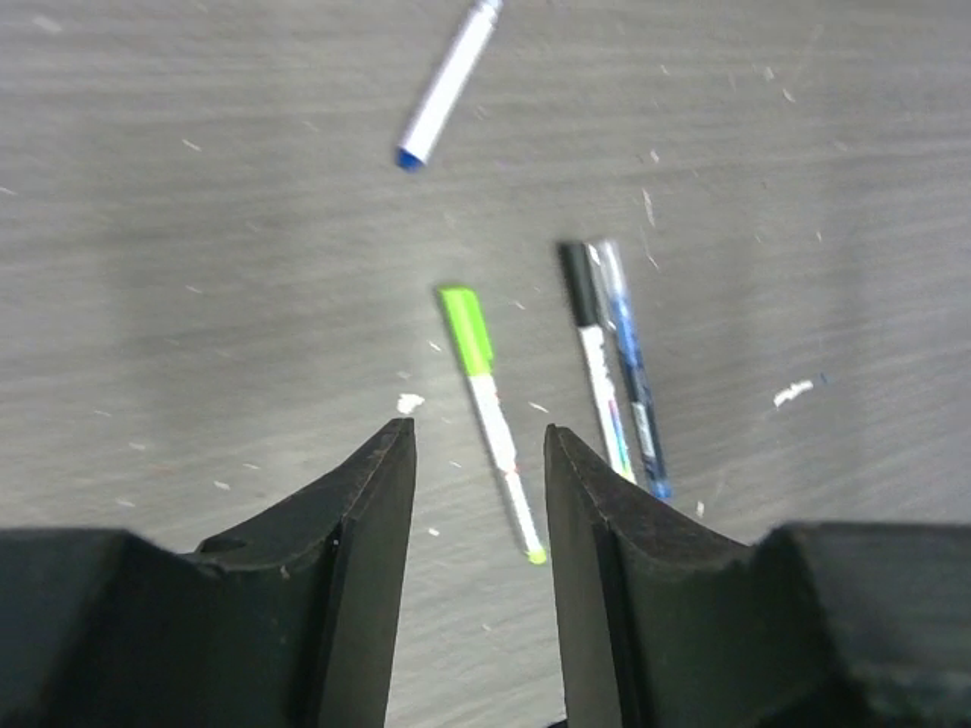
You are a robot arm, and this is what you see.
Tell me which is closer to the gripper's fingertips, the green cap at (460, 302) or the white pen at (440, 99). the green cap
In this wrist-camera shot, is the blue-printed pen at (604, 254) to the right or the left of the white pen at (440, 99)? right
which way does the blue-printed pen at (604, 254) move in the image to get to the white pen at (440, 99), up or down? up
